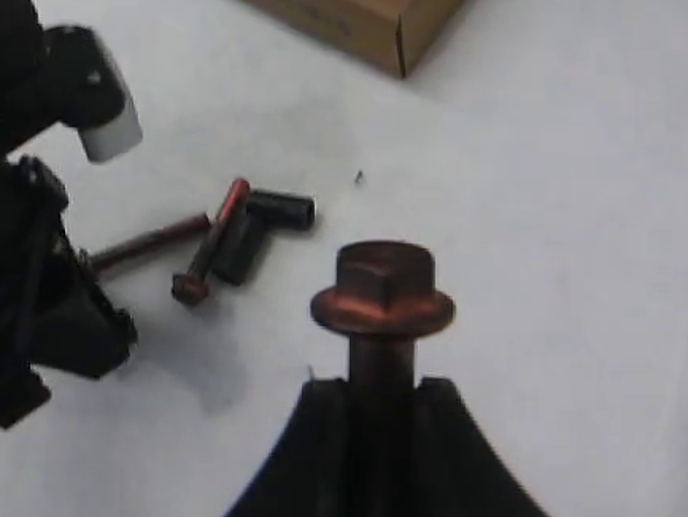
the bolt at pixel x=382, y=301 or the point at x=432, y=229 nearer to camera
The bolt at pixel x=382, y=301
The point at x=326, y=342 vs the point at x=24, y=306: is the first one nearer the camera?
No
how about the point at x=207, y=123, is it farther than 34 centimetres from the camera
Yes
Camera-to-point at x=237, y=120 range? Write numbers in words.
Forty-five centimetres
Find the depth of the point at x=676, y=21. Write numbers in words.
Forty-five centimetres
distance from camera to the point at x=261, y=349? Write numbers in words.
Forty centimetres
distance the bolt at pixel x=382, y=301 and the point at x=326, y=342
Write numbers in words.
Twenty-nine centimetres
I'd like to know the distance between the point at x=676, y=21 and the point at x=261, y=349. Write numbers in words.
Thirty-one centimetres
